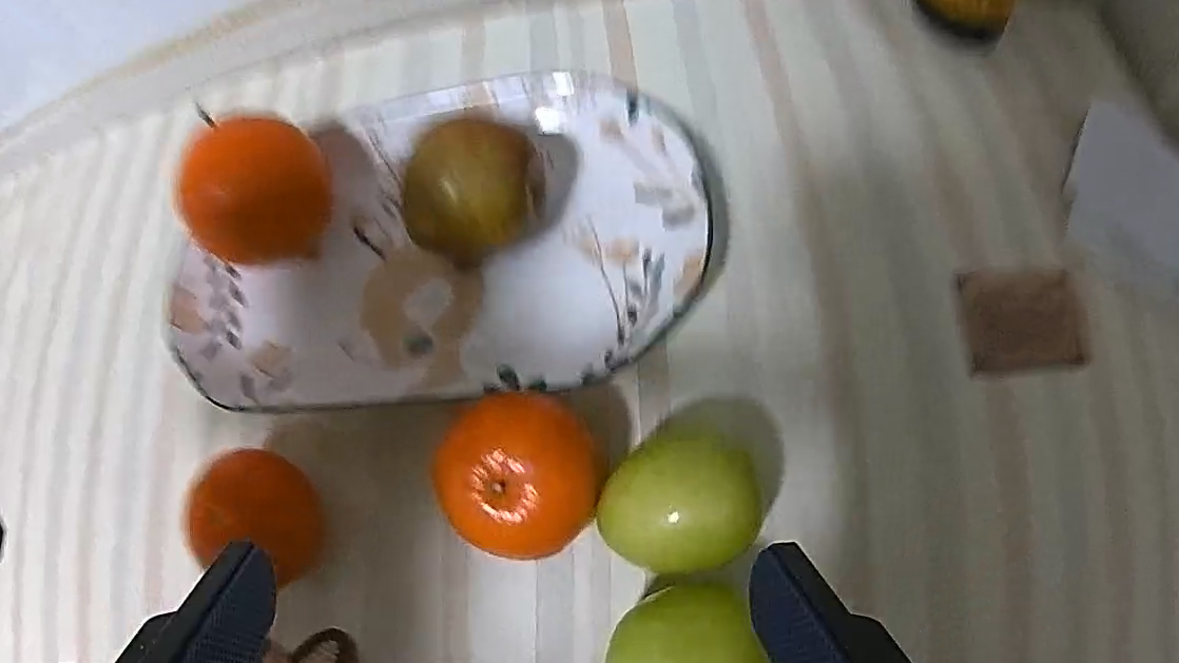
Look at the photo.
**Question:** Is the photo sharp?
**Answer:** No, it's somewhat blurry

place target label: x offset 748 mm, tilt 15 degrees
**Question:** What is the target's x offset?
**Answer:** 748 mm

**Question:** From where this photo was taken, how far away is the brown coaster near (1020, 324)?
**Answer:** Approximately 24.0 centimeters.

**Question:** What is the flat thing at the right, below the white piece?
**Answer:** A brown square

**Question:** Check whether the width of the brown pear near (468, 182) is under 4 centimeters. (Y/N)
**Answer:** N

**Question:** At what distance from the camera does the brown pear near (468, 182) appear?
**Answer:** Maybe 25.5 centimeters.

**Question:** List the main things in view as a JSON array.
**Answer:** ["flowered plate", "orange fruits", "brownish-green fruit", "green fruits", "brown square", "white flat piece", "striped cloth", "gripper fingers"]

